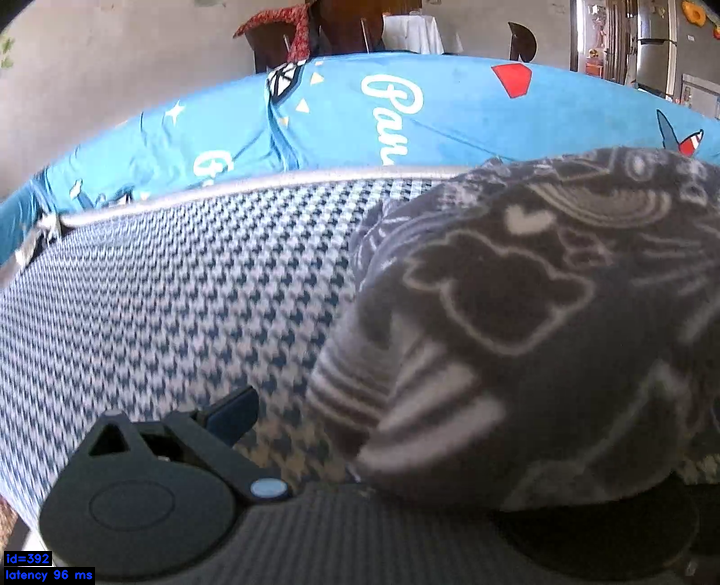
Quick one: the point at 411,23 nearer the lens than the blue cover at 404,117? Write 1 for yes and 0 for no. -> 0
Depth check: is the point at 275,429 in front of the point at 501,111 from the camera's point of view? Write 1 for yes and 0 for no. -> 1
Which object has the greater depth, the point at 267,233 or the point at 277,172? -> point at 277,172
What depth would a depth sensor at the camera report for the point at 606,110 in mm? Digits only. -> 334
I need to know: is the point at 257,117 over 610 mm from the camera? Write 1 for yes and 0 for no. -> 0
